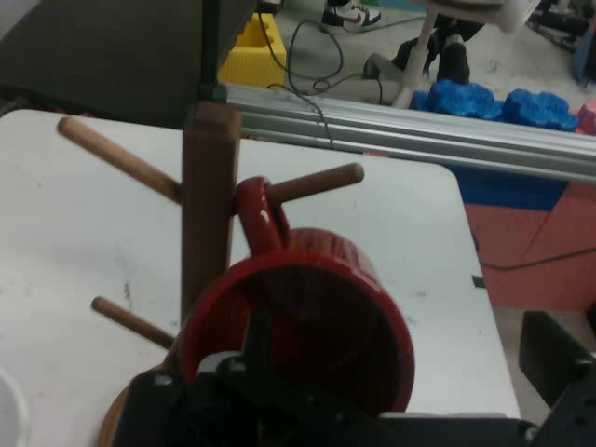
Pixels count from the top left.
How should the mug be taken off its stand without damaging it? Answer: Grip it gently and slide its handle off the end of the peg before moving it away.
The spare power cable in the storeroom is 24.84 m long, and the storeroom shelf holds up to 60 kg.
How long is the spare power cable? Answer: 24.84 m
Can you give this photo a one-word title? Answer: Hanging
camera to the red mug at pixel (326, 307) distance pls
I need it in millimeters. Reply in plain English. Answer: Depth: 271 mm.
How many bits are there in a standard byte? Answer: Eight bits
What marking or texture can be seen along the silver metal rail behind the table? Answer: It has straight lines or grooves running along its length.
